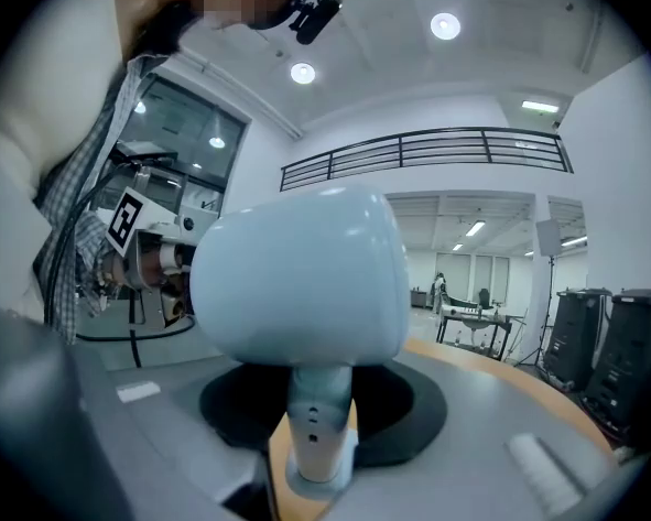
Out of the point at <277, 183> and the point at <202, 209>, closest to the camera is the point at <202, 209>.
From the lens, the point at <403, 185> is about 2.12m away.
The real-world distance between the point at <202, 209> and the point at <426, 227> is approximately 4.93m.
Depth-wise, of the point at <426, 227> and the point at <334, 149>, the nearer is the point at <334, 149>.
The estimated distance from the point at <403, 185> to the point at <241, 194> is 3.01m.
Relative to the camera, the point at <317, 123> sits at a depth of 3.34m.
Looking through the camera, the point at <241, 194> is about 3.11m away.
